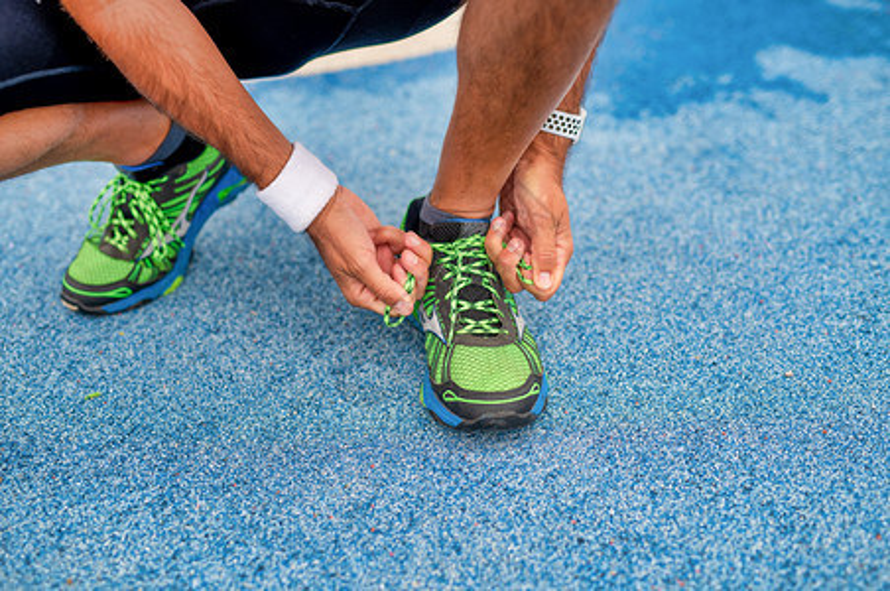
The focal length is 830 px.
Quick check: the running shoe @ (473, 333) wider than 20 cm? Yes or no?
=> No
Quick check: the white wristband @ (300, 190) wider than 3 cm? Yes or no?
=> Yes
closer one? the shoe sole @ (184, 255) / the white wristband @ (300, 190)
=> white wristband
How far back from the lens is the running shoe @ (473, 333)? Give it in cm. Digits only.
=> 75.5
